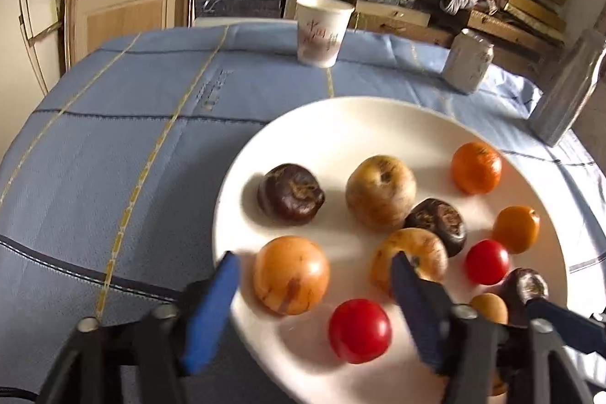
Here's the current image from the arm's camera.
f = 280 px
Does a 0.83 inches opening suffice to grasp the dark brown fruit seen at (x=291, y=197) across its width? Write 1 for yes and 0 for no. 0
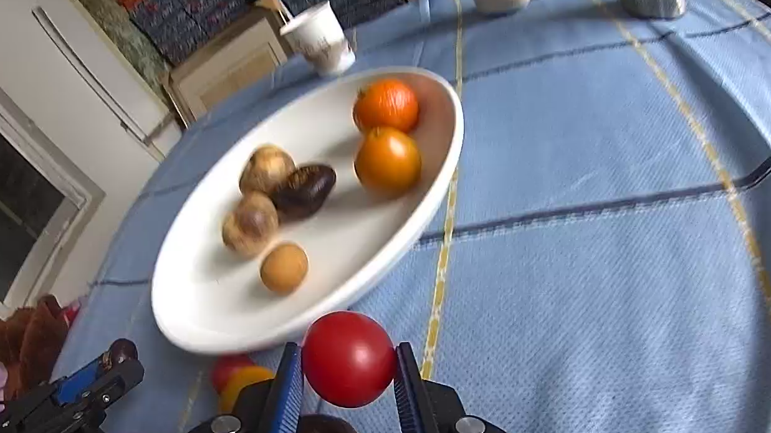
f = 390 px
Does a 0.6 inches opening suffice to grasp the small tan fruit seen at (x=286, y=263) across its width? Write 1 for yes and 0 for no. 0
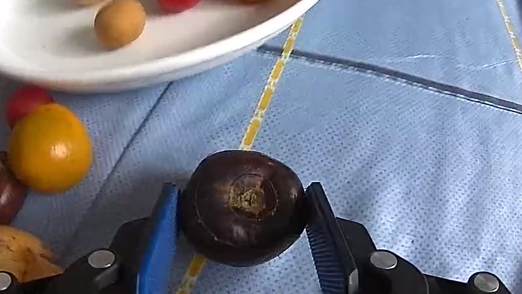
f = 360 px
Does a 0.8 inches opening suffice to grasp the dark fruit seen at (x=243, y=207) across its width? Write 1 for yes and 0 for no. 0
